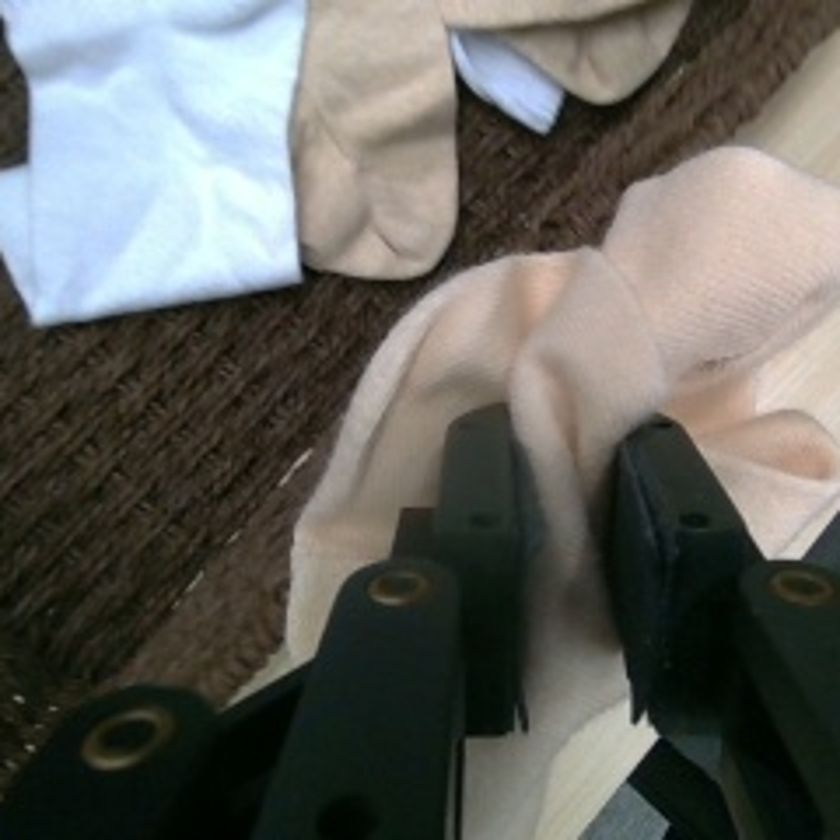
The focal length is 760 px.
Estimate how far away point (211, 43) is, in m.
0.234
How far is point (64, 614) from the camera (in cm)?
24.4
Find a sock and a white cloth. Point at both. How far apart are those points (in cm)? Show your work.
Sock: pixel (376, 96), depth ≈ 24.6 cm
White cloth: pixel (138, 222), depth ≈ 23.4 cm
Difference across the image ≈ 8.4 cm
Depth difference = 24.6 − 23.4 = 1.2 cm
Straight-line distance = √(difference across the image² + depth difference²) = √(8.4² + 1.2²) = 8.5 cm
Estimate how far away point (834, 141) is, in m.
0.306
